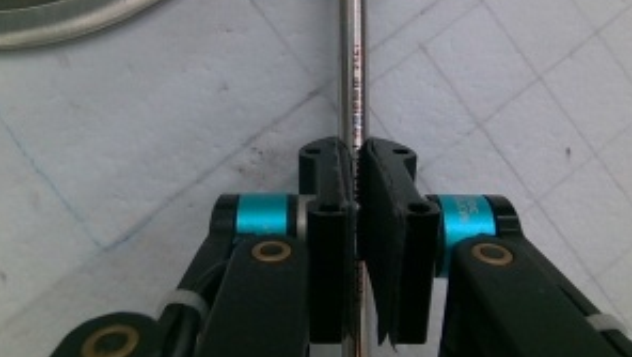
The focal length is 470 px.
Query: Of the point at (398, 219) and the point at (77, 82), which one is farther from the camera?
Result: The point at (77, 82).
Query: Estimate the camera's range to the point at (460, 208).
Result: 0.078 metres.
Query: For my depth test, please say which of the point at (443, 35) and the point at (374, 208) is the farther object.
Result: The point at (443, 35).
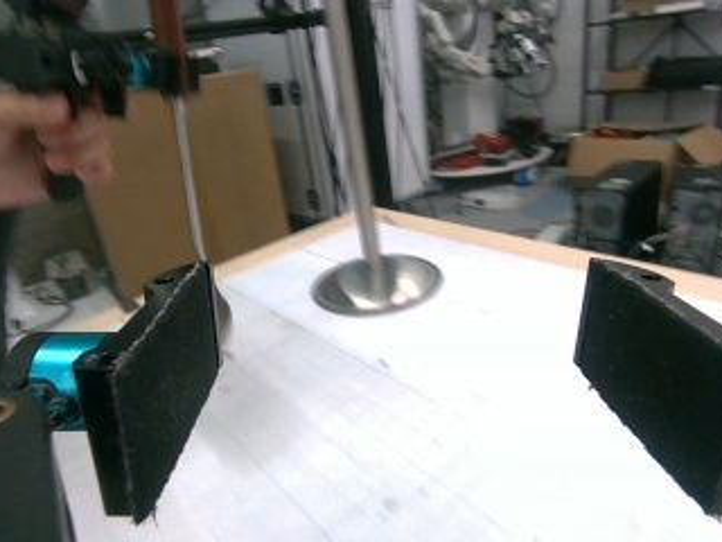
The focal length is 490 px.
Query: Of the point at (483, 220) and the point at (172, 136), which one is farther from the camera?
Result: The point at (483, 220).
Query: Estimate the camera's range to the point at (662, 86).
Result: 2.880 metres.
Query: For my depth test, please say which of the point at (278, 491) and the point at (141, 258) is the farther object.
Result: The point at (141, 258).
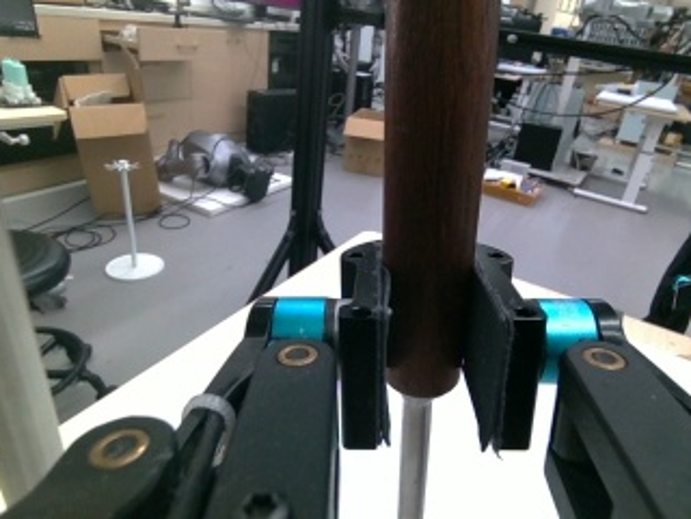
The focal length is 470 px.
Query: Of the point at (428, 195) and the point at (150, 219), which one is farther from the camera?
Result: The point at (150, 219).
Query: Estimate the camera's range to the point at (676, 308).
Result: 0.399 metres.
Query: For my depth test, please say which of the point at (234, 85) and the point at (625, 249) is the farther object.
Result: The point at (234, 85).
